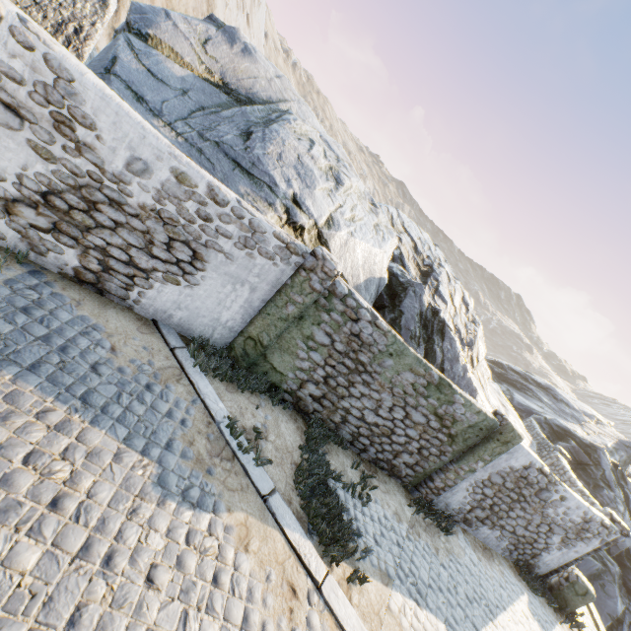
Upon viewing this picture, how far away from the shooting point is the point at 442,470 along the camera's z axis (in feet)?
27.1

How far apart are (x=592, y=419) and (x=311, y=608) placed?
1175 inches

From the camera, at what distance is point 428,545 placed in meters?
7.41

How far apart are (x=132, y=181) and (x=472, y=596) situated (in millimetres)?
10907

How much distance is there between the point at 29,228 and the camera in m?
4.98

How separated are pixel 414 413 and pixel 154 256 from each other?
6599mm

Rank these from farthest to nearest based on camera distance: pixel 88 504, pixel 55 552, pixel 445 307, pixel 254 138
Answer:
pixel 445 307 → pixel 254 138 → pixel 88 504 → pixel 55 552

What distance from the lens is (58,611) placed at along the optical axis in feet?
9.02

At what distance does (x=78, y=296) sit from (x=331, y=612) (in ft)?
20.8

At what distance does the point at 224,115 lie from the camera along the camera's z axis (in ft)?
24.3

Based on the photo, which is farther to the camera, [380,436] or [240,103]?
[240,103]

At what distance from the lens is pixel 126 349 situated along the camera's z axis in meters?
5.31

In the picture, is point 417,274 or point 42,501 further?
point 417,274

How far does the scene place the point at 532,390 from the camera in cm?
2564

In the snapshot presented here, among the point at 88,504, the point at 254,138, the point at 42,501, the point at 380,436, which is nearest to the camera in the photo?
the point at 42,501

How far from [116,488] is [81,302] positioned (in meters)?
3.23

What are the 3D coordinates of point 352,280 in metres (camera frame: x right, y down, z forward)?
(1.06, -1.00, 9.02)

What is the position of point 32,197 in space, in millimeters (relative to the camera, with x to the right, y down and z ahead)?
(-4289, -1783, 4773)

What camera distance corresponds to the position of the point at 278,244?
593 cm

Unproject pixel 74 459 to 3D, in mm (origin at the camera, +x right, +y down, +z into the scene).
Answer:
(-2782, 1667, 3641)

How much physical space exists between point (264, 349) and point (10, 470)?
13.9ft

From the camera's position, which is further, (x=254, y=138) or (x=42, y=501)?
(x=254, y=138)

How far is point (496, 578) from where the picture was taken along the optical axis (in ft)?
28.1
